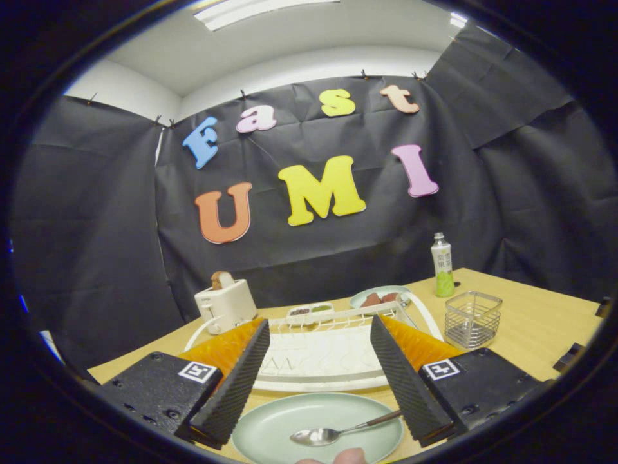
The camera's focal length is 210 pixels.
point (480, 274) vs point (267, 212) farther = point (267, 212)
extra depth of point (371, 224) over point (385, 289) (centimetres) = 20
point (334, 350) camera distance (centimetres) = 36
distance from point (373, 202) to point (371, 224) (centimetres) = 12
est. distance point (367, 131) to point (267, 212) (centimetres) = 71
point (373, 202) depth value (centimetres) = 91
